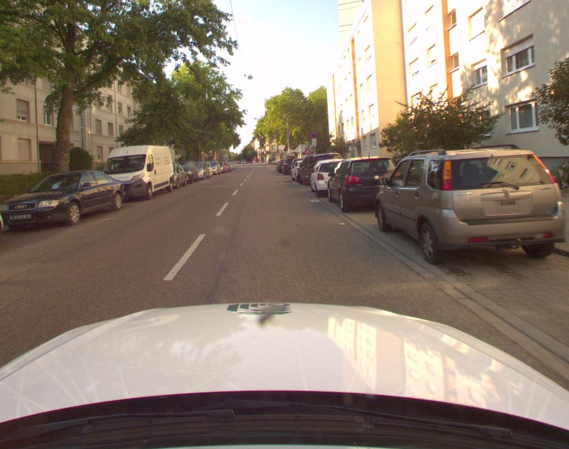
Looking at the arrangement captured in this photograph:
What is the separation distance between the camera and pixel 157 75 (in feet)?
66.3

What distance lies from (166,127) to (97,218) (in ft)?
89.9

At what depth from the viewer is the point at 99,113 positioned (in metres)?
40.8

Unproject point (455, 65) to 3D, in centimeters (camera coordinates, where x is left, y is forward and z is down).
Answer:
(-1110, 2473, -1031)

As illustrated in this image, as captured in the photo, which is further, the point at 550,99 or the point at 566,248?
the point at 550,99

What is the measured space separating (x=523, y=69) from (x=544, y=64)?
133 centimetres

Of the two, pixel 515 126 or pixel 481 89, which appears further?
pixel 481 89

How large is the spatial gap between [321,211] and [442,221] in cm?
580

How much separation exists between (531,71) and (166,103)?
28.9 m

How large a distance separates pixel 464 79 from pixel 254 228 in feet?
66.2

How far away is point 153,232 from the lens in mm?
7888

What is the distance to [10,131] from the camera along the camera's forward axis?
25.8 m

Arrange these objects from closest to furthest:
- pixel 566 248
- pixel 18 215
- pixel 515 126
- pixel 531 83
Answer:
pixel 566 248 → pixel 18 215 → pixel 531 83 → pixel 515 126

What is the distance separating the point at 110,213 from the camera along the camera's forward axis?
11.7m

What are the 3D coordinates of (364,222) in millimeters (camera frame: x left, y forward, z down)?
(-1731, 8860, -74)

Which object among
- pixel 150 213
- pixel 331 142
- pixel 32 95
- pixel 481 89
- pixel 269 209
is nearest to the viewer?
pixel 150 213

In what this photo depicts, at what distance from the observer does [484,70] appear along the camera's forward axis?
2100cm

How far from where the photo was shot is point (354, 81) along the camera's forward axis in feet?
142

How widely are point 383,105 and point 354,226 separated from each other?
1097 inches

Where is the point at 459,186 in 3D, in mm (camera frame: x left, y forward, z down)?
(-2215, 5109, -501)

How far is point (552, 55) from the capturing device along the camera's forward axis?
603 inches

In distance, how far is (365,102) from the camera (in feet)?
124

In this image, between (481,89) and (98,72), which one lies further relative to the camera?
(481,89)
